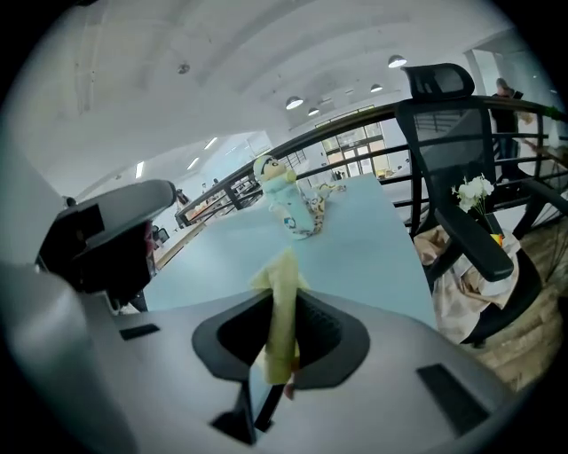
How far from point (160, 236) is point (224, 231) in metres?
2.598

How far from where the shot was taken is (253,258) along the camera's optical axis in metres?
0.369

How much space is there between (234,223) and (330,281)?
2.124ft

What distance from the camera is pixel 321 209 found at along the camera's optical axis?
1.398 ft

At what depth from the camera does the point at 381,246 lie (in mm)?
217

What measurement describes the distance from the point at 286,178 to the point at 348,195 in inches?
10.88

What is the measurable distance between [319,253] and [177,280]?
57.7 cm

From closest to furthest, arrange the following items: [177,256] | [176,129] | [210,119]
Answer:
[177,256]
[176,129]
[210,119]

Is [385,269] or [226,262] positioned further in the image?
[226,262]

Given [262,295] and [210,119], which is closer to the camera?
[262,295]

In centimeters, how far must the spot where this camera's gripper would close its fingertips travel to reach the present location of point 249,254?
30.8

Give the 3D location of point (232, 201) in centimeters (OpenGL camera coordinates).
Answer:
(-48.2, 19.2, -122.5)

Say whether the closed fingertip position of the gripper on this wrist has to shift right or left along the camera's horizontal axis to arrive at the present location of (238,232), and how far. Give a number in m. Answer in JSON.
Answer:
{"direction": "left", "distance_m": 0.197}

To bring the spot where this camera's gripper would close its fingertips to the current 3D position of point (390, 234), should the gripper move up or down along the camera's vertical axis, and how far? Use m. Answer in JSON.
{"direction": "up", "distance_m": 0.027}

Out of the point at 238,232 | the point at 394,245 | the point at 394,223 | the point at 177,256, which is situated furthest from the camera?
the point at 177,256

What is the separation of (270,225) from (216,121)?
379.5 cm

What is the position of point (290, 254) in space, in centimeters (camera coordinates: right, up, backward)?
(0.6, -2.7, -10.8)

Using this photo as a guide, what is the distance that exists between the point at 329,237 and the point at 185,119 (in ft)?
11.879

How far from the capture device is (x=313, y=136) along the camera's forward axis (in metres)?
0.662

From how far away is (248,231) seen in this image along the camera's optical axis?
547 millimetres

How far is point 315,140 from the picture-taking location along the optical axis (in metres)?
0.682

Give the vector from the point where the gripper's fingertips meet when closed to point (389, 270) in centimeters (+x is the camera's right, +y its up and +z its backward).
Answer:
(17.8, -2.5, -6.7)

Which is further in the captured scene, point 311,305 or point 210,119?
point 210,119

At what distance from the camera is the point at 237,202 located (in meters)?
1.230

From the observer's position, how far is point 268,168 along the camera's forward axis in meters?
0.266

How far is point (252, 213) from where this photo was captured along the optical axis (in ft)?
2.453

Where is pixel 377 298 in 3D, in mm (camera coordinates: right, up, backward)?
(135, -110, -149)
